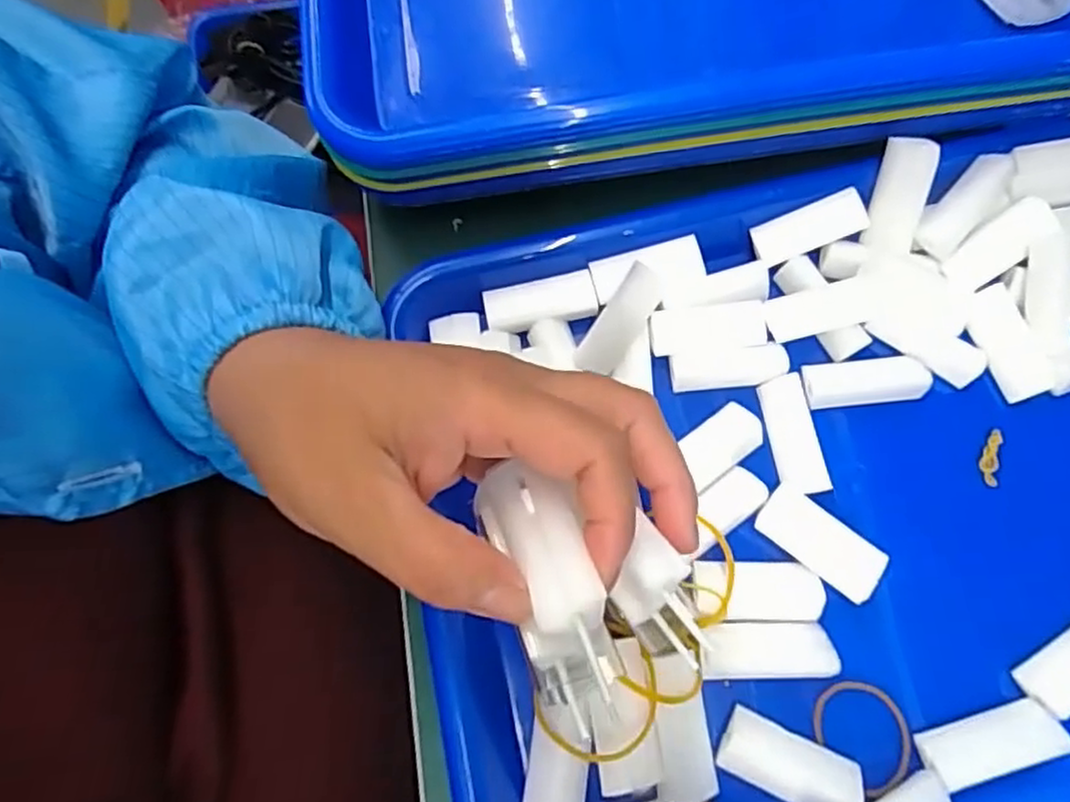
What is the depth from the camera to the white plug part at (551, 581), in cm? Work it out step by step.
Edge pixels: (495, 466), (592, 745)
Actual size across the line of sight ≈ 7.8 cm
Size in pixels = sqrt((592 - 495)^2 + (745 - 466)^2) = 295 px
Focal length ≈ 700 px
Depth = focal length * actual size / size in pixels = 700 * 7.8 / 295 = 18.5 cm
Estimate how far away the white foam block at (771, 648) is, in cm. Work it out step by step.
Edge pixels: (702, 656), (839, 656)
Actual size across the line of sight ≈ 4.8 cm
Size in pixels = 839 - 702 = 137 px
Depth = focal length * actual size / size in pixels = 700 * 4.8 / 137 = 24.5 cm
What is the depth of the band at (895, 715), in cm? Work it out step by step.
Edge pixels: (825, 688), (905, 779)
Actual size across the line of sight ≈ 4.3 cm
Size in pixels = sqrt((905 - 825)^2 + (779 - 688)^2) = 121 px
Depth = focal length * actual size / size in pixels = 700 * 4.3 / 121 = 24.9 cm
